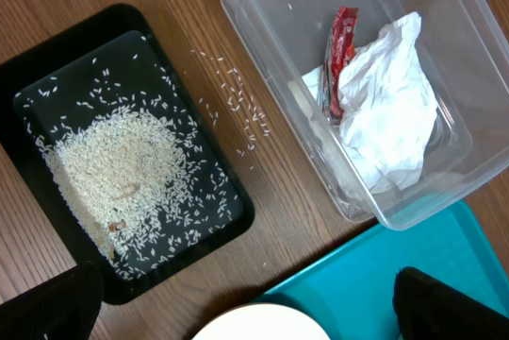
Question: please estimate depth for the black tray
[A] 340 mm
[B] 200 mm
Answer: [A]

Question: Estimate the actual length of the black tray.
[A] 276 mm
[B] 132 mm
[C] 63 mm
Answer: [A]

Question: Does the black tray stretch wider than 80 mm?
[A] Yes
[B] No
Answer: [A]

